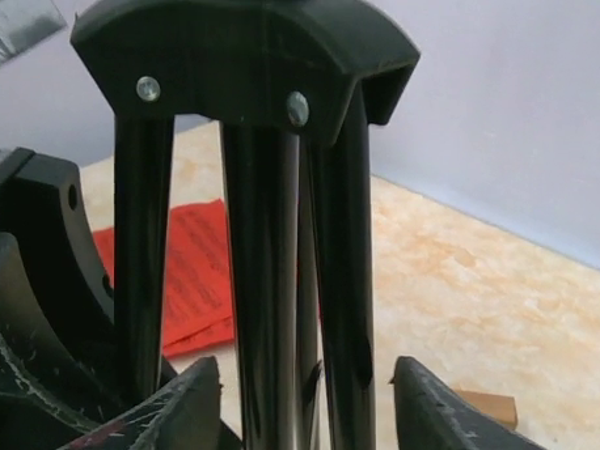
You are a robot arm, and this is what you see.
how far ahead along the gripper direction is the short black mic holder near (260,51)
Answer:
0.019 m
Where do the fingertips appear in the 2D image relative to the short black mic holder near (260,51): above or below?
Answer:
below
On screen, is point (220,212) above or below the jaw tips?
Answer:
above
